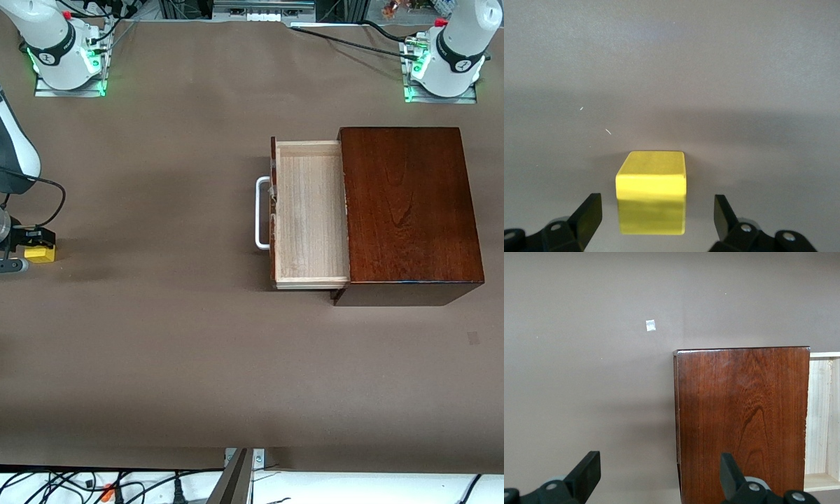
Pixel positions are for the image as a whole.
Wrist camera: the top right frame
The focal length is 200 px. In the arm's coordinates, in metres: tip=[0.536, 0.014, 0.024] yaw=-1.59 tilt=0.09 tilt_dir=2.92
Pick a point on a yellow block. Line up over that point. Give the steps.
Yellow block: pixel (651, 195)
Spot straight below the gripper: (660, 200)
Gap right in the picture ≈ -0.004 m
Gap up in the picture ≈ 0.015 m
Picture right, in the arm's axes = (cos(yaw), sin(yaw)) = (cos(-1.59), sin(-1.59)) = (-0.019, -1.000)
Picture up, in the arm's axes = (-sin(yaw), cos(yaw)) = (1.000, -0.019)
Move = gap right · picture right + gap up · picture up = -0.004 · (-0.019, -1.000) + 0.015 · (1.000, -0.019) = (0.015, 0.004) m
Target = tip + move = (0.536, 0.014) + (0.015, 0.004) = (0.551, 0.018) m
Length of the move = √(0.015² + 0.004²) = 0.016 m
Lined up before moving (within 0.02 m)? 0.016 < 0.02, so yes
